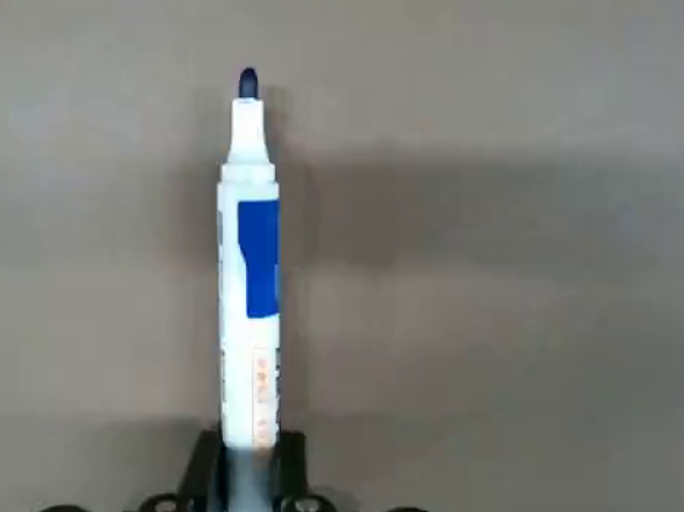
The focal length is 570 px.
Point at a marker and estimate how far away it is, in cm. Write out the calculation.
Position in the image: (246, 192)
Opposite edges: (220, 332), (278, 332)
Size in pixels = 278 − 220 = 58 px
True size ≈ 1.4 cm
Distance = focal length × true size / size in pixels = 570 × 1.4 / 58 = 13.8 cm
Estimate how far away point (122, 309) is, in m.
0.161
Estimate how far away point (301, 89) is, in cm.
15.1
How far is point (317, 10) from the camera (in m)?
0.147
